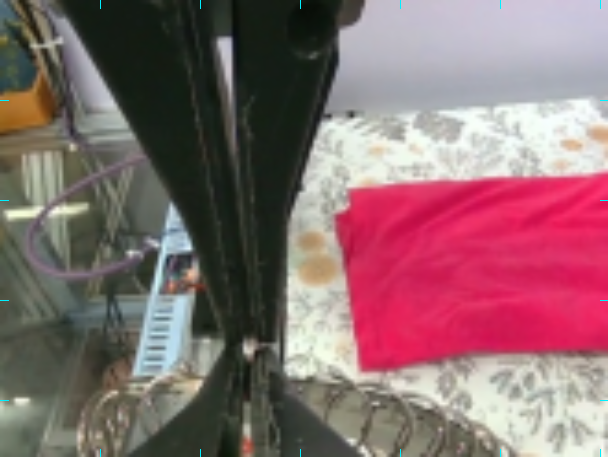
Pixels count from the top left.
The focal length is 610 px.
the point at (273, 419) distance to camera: 3.7 in.
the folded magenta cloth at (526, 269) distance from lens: 21.4 in.
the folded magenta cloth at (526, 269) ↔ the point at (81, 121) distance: 23.5 in.
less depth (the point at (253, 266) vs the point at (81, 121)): The point at (253, 266).
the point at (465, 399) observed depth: 18.7 in.
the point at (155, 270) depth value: 23.8 in.
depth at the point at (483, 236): 22.8 in.
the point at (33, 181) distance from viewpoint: 29.0 in.
